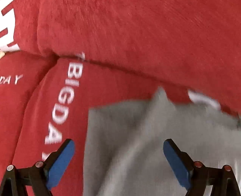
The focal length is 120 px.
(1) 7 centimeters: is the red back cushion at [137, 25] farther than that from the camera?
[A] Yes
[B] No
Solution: A
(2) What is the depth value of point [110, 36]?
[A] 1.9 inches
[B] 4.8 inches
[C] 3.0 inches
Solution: B
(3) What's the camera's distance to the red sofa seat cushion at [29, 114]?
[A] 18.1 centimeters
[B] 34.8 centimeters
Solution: A
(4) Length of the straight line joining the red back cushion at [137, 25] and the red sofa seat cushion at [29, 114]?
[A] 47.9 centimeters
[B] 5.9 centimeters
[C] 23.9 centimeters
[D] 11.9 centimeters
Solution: C
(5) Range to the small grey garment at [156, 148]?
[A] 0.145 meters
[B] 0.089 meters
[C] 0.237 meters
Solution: A
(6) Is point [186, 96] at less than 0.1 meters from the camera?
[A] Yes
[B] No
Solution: B
